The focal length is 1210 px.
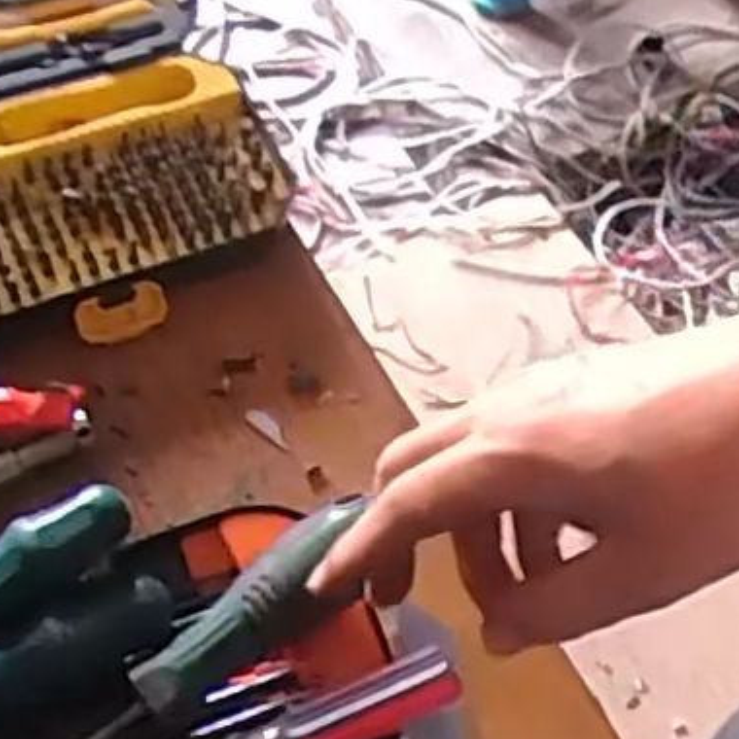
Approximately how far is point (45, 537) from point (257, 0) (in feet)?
4.50

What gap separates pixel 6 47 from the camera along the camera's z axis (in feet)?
1.80

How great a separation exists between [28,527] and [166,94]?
24.4 centimetres

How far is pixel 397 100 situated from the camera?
156.0 cm

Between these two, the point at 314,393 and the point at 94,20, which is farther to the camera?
the point at 94,20

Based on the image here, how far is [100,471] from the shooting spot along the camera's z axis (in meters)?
0.48

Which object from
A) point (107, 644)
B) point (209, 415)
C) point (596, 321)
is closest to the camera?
point (107, 644)

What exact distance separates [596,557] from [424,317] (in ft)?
3.49

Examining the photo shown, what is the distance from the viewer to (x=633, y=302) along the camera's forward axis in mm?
1441

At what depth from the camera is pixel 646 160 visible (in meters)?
1.56

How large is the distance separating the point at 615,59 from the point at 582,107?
0.10 m

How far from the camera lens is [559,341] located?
4.596ft

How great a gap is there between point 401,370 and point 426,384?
3.2 centimetres

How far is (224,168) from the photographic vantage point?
0.54m

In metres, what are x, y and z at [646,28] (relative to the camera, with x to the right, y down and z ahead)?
(0.370, -0.457, 1.656)

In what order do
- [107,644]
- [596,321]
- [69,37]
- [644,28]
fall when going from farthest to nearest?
[644,28] > [596,321] > [69,37] > [107,644]

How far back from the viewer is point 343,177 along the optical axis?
150.8 cm

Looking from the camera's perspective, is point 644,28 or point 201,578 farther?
point 644,28

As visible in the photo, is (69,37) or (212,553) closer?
(212,553)

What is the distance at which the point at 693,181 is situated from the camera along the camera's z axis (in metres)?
1.55

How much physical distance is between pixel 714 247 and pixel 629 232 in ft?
0.34

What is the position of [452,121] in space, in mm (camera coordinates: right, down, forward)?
(103, -311, 1537)

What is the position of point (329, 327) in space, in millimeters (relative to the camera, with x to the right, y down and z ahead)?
(-17, -18, 522)
